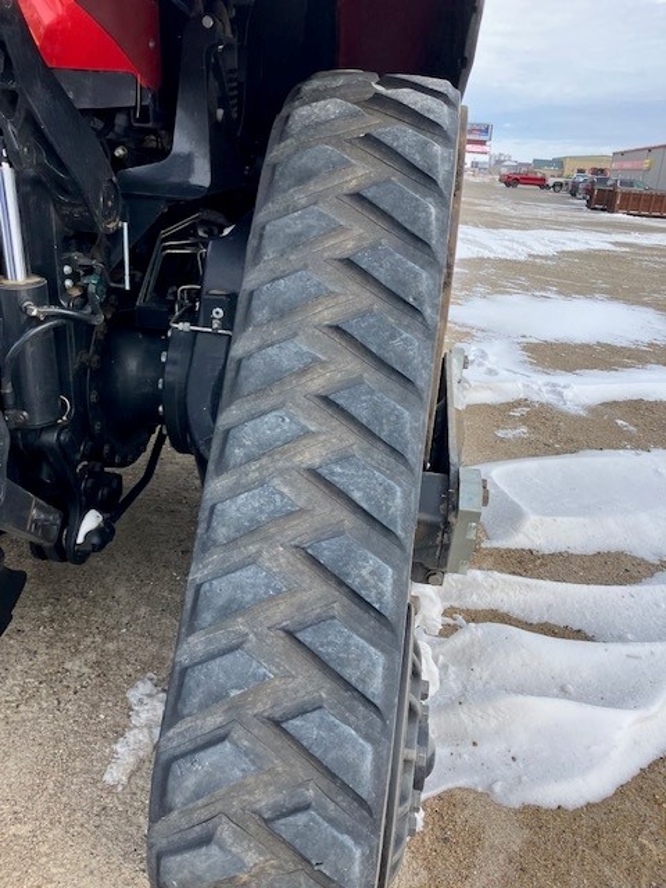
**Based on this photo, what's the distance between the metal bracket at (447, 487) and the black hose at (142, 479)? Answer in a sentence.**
The direct distance between the metal bracket at (447, 487) and the black hose at (142, 479) works out to 0.97 metres.

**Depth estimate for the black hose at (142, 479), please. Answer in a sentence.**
From the viewpoint of this photo, the black hose at (142, 479) is 3.16 metres away.

